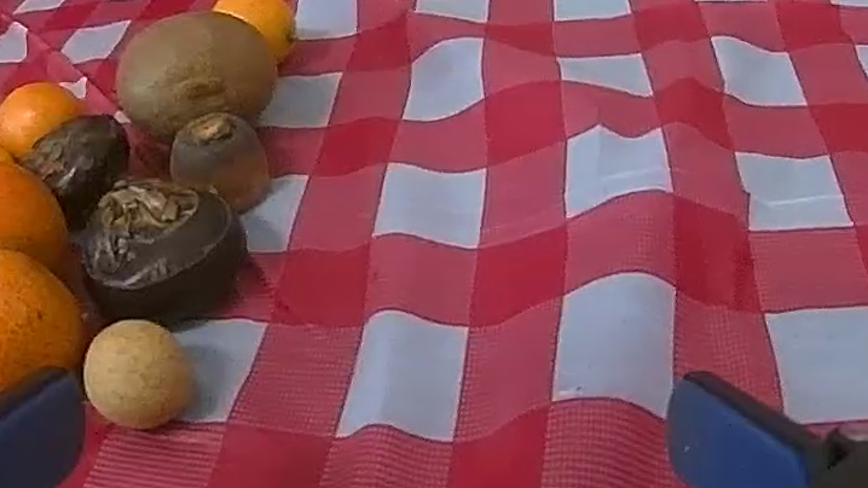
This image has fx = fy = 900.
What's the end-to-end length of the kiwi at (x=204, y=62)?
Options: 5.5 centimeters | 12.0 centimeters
5.5 centimeters
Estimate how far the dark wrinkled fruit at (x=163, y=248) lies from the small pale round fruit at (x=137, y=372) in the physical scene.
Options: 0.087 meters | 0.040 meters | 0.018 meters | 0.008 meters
0.040 meters
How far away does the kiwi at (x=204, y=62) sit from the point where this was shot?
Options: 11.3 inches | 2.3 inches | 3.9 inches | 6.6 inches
11.3 inches
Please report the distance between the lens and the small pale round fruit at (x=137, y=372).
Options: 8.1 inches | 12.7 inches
8.1 inches
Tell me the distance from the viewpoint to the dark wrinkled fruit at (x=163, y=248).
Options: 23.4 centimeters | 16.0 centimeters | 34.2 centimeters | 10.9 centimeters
23.4 centimeters
